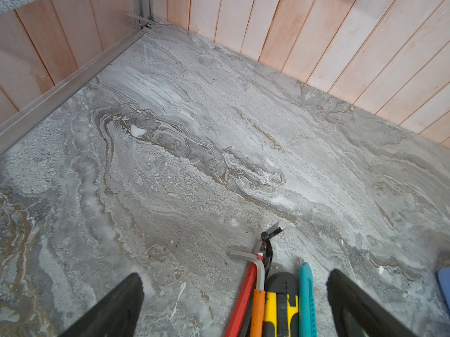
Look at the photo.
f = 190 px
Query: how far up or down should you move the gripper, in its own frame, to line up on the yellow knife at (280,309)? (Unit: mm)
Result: down by 117 mm
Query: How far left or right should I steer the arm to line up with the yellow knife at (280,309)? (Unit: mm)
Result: right by 49 mm
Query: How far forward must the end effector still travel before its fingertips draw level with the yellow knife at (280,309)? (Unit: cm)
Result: ~5.4 cm
